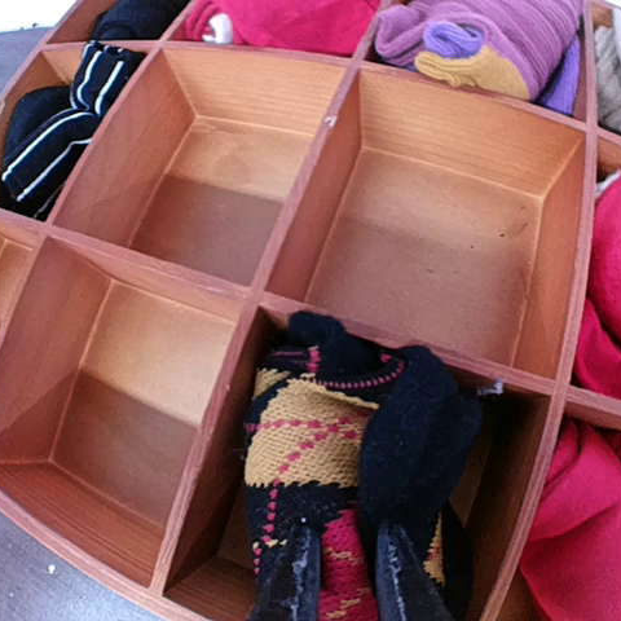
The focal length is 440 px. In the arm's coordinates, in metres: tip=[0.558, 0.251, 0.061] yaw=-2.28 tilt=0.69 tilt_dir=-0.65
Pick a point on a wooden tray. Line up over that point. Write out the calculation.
Wooden tray: pixel (254, 186)
Going straight down, the gripper lands at: (349, 543)
Offset right in the picture: about -0.038 m
Offset up in the picture: about 0.123 m
Picture right, in the arm's axes = (cos(yaw), sin(yaw)) = (cos(-2.28), sin(-2.28)) = (-0.651, -0.759)
Picture up, in the arm's axes = (-sin(yaw), cos(yaw)) = (0.759, -0.651)
Move = offset right * picture right + offset up * picture up = -0.038 * (-0.651, -0.759) + 0.123 * (0.759, -0.651) = (0.118, -0.051) m
Goal = tip + move = (0.558, 0.251) + (0.118, -0.051) = (0.676, 0.200) m
Length of the move = sqrt(0.118^2 + (-0.051)^2) = 0.129 m
Lined up before the move (within 0.02 m)? 0.129 >= 0.02, so no
